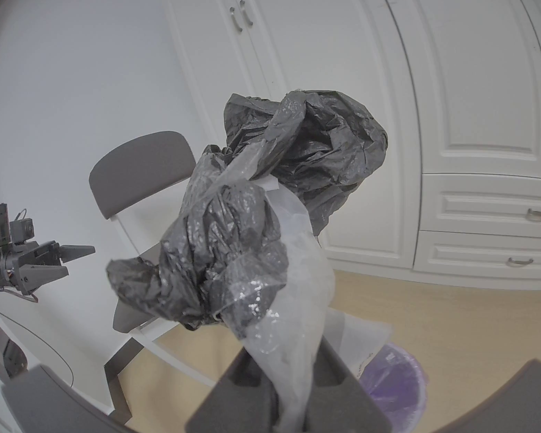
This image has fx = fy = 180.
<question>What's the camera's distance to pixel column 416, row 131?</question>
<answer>33.5 centimeters</answer>
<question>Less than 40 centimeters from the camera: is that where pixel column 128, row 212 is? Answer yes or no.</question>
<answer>No</answer>
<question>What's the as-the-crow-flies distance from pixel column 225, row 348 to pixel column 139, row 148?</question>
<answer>80.9 centimeters</answer>
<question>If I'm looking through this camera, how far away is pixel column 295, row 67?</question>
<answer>42.0 centimeters</answer>
